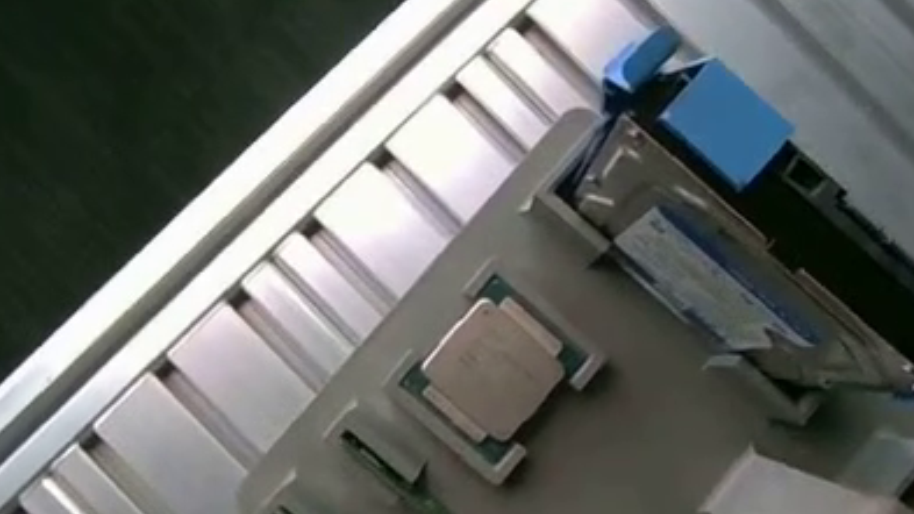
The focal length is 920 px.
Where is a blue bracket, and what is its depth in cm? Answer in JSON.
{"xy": [724, 131], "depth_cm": 21.1}
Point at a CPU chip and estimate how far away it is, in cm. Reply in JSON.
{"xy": [501, 368], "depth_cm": 34.2}
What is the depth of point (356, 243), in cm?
36.6
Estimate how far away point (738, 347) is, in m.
0.326
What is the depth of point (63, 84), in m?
1.206
